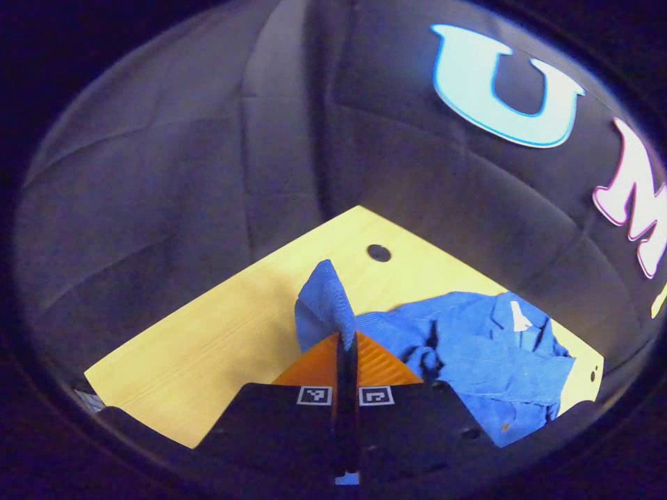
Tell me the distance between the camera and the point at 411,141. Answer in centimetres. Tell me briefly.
Somewhere near 37.9 cm.
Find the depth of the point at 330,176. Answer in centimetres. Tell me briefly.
Maybe 55.6 cm.
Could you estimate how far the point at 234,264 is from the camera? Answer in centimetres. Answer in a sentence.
It's 64.4 cm away.
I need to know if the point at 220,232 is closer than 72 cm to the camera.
Yes.
